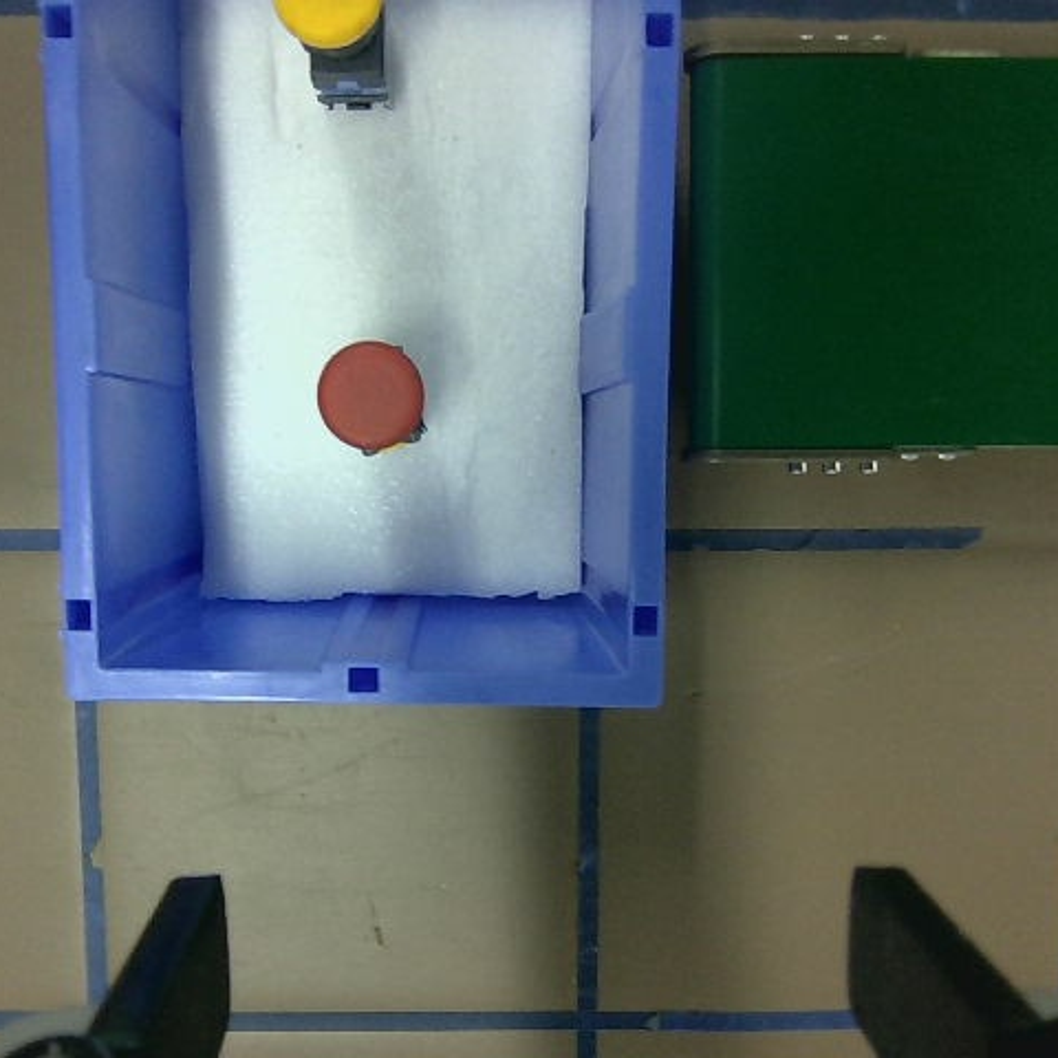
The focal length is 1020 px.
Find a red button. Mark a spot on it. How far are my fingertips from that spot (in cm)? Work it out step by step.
Where the fingertips would meet: pixel (530, 899), depth: about 16.0 cm
Red button: pixel (369, 386), depth: about 35.8 cm
Ahead = object depth - fingertip depth = 35.8 - 16.0 = 19.8 cm
Right of the fingertips: about -4.1 cm
Down from the fingertips: about -10.9 cm
Total distance = sqrt(ahead^2 + right^2 + down^2) = sqrt(19.8^2 + (-4.1)^2 + (-10.9)^2) = 23.0 cm
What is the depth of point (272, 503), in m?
0.438
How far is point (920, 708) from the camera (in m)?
0.484
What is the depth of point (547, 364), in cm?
43.4
